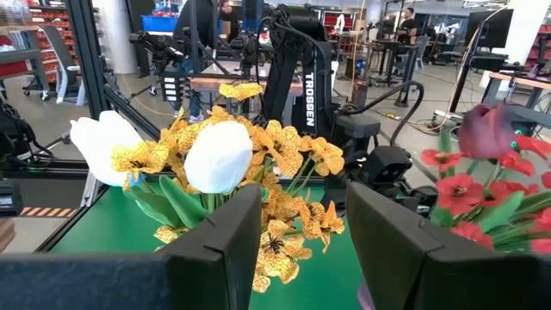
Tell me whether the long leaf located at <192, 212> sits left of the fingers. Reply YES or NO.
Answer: YES
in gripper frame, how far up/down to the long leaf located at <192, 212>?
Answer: Move 0.046 m down.
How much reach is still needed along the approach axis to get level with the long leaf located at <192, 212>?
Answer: 0.064 m ahead.
